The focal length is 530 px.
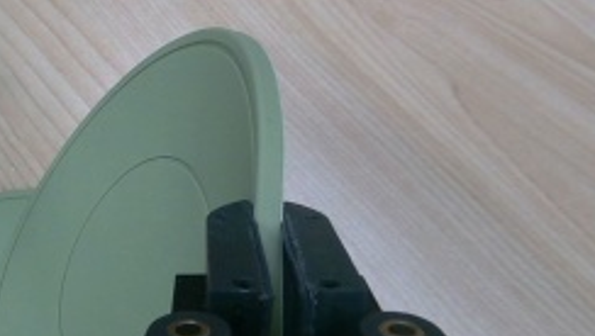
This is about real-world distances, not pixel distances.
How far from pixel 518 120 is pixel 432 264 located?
72 mm

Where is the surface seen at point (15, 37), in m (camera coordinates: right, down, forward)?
(-0.144, -0.067, 0.258)

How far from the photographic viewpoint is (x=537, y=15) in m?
0.255

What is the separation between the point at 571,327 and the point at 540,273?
0.068 ft

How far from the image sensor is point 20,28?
0.260m

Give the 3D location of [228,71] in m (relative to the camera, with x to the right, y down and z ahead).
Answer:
(-0.020, -0.027, 0.150)

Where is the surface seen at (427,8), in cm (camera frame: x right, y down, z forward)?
(5.7, -7.2, 25.8)

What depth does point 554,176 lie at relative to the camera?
224 millimetres

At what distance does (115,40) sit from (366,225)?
0.150 m

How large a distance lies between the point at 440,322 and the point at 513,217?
0.051 m

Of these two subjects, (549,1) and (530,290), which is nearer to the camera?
(530,290)

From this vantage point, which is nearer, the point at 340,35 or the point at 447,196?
the point at 447,196

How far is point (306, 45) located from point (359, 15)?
0.029m

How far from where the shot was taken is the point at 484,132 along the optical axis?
9.13 inches

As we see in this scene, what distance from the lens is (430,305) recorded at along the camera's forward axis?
203 millimetres

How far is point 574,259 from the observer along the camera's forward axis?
210 millimetres

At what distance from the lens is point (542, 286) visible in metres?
0.206

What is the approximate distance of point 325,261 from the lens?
85 mm

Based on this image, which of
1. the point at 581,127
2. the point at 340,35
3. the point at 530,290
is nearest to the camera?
the point at 530,290

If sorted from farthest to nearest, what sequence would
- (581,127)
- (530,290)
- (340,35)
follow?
(340,35) → (581,127) → (530,290)

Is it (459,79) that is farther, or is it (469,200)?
(459,79)

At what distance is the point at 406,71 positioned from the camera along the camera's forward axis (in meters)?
0.245

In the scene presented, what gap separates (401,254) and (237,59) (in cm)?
10.6
